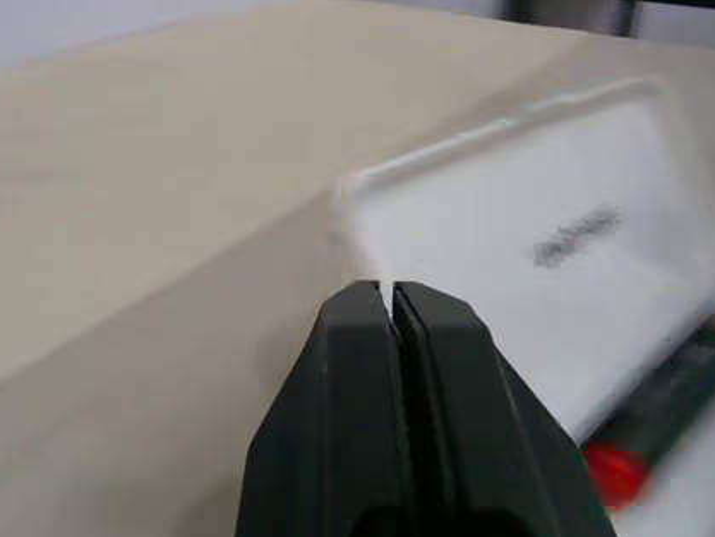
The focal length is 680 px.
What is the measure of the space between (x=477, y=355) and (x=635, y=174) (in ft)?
0.611

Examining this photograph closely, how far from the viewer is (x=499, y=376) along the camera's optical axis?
72mm

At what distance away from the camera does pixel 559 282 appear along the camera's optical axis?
0.634ft

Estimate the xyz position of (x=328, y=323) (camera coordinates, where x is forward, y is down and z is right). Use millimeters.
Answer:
(79, 6, -3)

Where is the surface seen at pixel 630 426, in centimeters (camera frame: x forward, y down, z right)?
(19.2, 4.5, 7.7)

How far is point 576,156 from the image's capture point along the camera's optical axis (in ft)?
0.705

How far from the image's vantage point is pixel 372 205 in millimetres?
162

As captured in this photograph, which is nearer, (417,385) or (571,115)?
(417,385)

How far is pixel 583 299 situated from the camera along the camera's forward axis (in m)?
0.198

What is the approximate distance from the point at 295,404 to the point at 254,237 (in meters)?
0.263

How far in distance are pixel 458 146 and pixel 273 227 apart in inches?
6.71

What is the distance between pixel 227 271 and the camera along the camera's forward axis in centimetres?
29.8

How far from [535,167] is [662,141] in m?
0.083

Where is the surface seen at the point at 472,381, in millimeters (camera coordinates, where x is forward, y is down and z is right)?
(70, 12, 12)

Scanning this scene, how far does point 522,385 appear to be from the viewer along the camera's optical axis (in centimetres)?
7.2

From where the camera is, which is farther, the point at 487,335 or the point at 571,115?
the point at 571,115

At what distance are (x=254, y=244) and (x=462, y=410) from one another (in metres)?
0.263

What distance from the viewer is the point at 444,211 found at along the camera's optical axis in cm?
17.2

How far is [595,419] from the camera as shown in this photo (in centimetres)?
19.4

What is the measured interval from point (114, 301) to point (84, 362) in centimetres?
4.2
